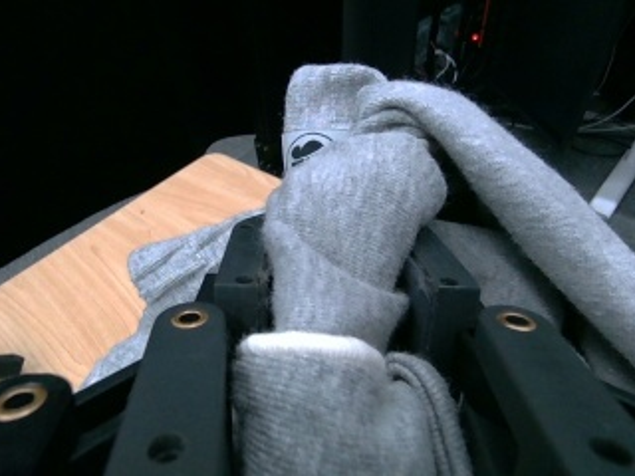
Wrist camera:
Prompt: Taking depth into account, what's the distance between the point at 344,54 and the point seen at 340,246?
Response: approximately 146.5 cm

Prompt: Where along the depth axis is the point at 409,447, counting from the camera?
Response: approximately 6.4 cm

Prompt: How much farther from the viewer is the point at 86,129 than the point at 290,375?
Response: approximately 101.1 cm

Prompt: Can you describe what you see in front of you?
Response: Black gripper fingers hold a bunched-up piece of soft grey fabric with a small black-and-white label, beside a light wood-grain surface, with a dark background containing some cables and a small red light.

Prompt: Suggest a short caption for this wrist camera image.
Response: Gripper holding bunched grey fabric

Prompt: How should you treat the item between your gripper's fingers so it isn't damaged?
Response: Grip gently, avoid snagging or stretching

